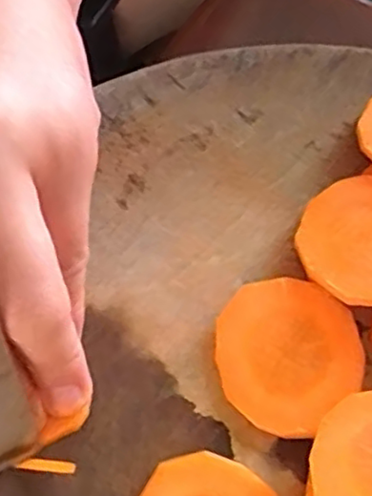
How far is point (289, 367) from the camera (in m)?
0.21
